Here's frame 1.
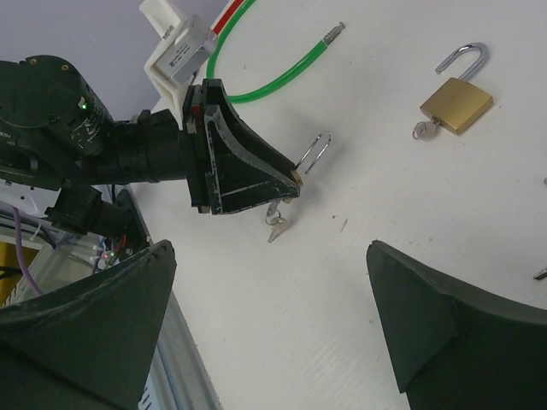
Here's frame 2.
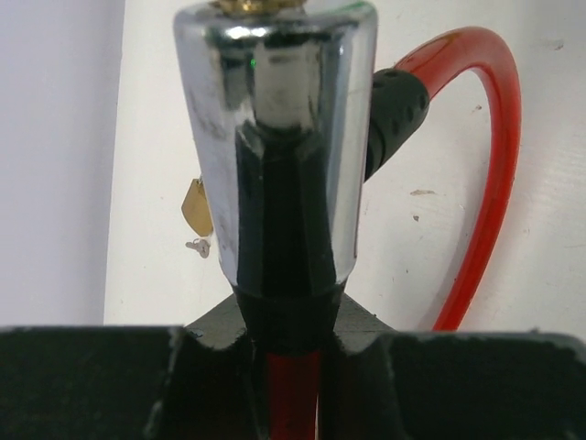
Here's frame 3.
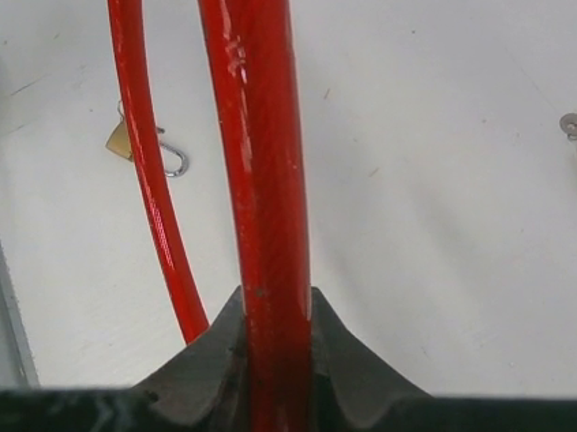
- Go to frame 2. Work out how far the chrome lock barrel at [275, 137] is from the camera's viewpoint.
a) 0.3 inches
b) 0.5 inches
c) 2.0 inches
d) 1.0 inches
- c)
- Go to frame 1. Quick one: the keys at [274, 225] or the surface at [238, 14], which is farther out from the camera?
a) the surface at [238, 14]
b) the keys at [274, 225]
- a)
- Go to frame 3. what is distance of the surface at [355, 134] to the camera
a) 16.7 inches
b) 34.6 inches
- a)
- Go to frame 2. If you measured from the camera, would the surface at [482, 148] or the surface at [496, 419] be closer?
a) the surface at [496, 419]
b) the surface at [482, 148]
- a)
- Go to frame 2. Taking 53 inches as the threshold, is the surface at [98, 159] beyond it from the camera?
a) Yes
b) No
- b)
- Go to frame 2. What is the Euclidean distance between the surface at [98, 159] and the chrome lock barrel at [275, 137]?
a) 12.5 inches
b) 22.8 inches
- b)
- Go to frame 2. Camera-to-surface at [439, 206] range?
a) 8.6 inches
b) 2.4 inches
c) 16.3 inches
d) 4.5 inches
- a)
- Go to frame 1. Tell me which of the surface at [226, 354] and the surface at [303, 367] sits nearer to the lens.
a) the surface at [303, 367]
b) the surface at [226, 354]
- a)
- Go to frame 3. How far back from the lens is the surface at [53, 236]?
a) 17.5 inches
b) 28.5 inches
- a)
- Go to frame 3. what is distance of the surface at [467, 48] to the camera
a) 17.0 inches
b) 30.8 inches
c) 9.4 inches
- a)
